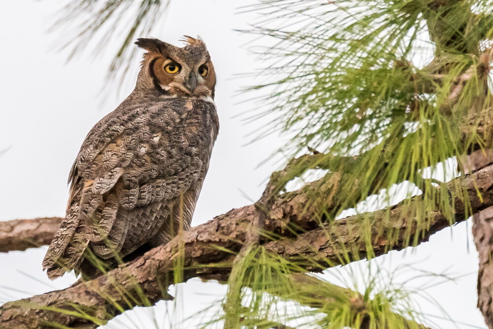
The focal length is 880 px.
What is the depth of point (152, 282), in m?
1.30
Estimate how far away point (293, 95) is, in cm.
106.3
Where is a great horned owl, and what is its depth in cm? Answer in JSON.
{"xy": [141, 162], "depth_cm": 151.5}
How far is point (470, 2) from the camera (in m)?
1.05
